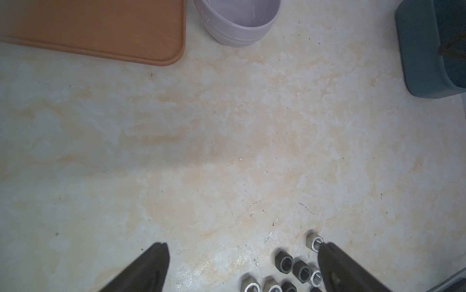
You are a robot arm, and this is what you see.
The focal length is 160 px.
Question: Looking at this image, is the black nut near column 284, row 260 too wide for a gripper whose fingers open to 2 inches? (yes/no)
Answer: no

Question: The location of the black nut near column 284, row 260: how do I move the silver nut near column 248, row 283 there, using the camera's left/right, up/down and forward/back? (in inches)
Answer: 2.1 right, 0.7 up and 0.8 forward

